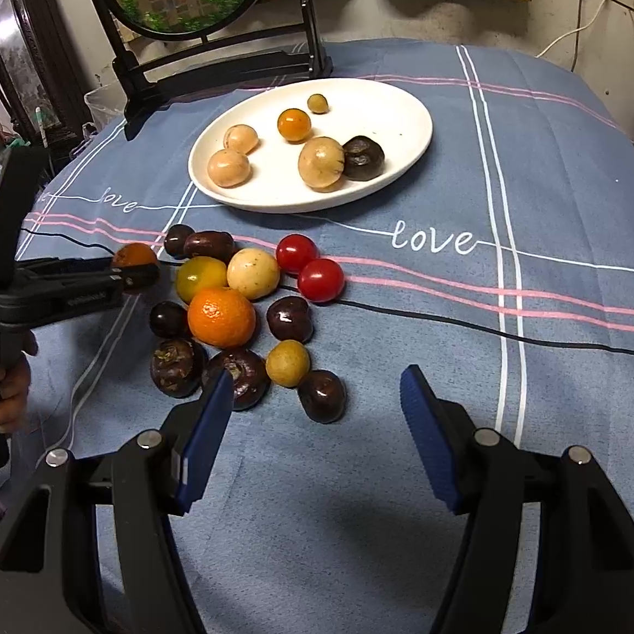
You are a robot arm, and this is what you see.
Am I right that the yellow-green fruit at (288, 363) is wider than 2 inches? no
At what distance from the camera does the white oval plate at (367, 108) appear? 36.1 centimeters
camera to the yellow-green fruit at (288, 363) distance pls 19.5 centimeters
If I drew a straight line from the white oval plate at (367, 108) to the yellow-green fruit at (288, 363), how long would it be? 31.7 centimeters
